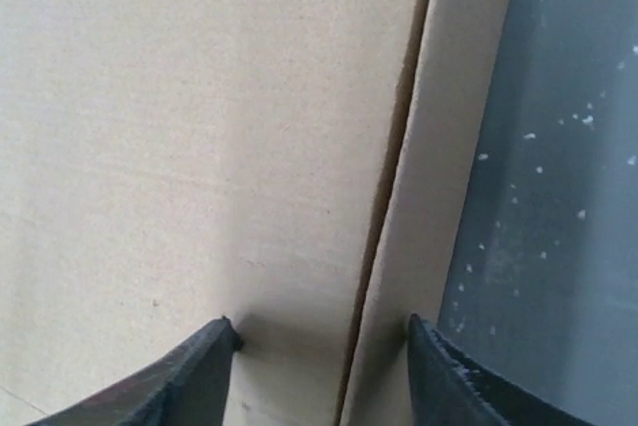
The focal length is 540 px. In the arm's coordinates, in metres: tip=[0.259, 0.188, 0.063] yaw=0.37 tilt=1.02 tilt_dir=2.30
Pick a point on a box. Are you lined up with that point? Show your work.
Box: pixel (168, 129)
Where the gripper would land, going straight down: (319, 330)
Offset right in the picture ≈ -0.043 m
Offset up in the picture ≈ 0.057 m
Picture right, in the arm's axes = (cos(yaw), sin(yaw)) = (cos(0.37), sin(0.37)) = (0.932, 0.362)
Picture up, in the arm's axes = (-sin(yaw), cos(yaw)) = (-0.362, 0.932)
Move = offset right * picture right + offset up * picture up = -0.043 * (0.932, 0.362) + 0.057 * (-0.362, 0.932) = (-0.061, 0.038) m
Target = tip + move = (0.259, 0.188) + (-0.061, 0.038) = (0.198, 0.226) m
Length of the move = sqrt((-0.061)^2 + 0.038^2) = 0.072 m
Lined up (within 0.02 m)? 0.072 >= 0.02, so no
